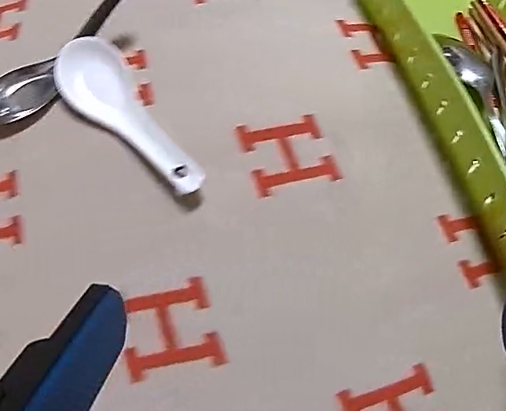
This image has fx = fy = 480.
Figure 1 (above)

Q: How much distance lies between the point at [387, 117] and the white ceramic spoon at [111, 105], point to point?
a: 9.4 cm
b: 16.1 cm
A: b
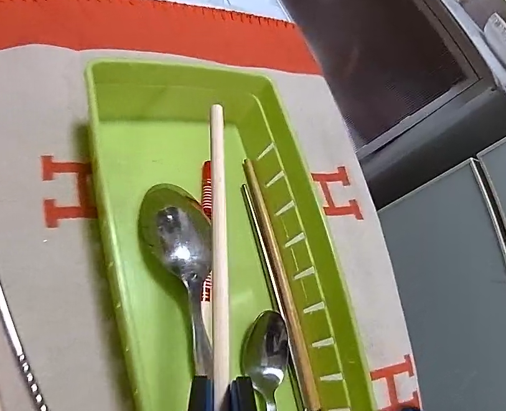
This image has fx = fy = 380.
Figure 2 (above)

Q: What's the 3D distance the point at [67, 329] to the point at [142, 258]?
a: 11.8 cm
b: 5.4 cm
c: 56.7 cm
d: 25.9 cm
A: b
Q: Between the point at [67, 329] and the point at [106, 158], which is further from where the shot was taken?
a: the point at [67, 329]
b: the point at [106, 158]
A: b
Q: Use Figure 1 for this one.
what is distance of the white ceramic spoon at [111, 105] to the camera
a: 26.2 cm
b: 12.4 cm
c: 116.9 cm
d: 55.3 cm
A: a
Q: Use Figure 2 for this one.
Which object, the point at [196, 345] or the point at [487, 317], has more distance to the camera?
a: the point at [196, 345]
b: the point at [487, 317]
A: b
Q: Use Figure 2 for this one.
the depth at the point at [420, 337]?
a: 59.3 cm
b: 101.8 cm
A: a
